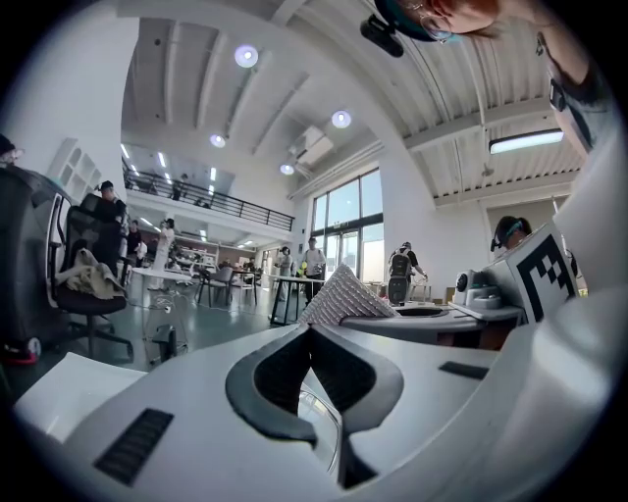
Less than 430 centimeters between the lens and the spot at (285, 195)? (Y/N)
N
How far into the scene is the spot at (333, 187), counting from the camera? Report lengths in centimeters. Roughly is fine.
592 centimeters
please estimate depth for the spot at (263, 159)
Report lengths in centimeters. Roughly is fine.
614 centimeters
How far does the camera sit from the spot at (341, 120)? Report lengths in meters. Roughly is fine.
3.24 meters
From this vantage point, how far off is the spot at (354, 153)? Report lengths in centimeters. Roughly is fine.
434 centimeters
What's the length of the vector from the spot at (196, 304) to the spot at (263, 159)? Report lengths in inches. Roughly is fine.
255 inches
